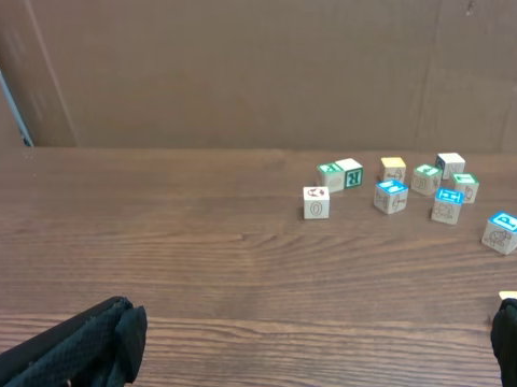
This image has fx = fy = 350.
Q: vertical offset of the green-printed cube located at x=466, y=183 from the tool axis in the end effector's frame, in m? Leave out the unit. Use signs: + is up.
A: -0.112
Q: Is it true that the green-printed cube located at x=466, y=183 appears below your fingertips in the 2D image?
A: no
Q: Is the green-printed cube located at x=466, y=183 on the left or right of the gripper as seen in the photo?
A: right
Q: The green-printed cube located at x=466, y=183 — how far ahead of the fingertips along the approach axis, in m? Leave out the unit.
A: 0.339
